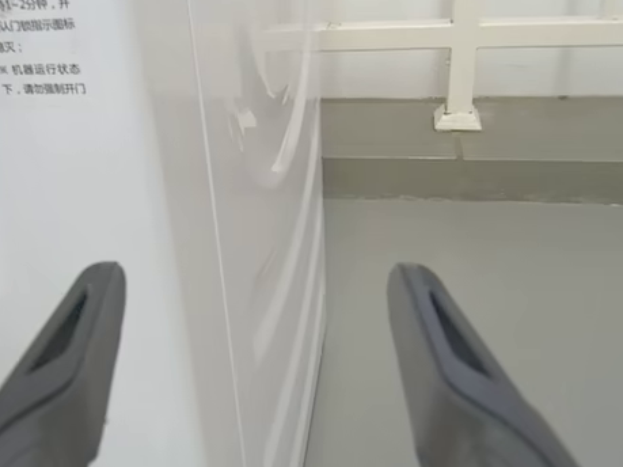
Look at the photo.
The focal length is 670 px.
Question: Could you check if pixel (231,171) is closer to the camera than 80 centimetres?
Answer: Yes

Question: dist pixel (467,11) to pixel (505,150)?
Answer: Around 231 millimetres

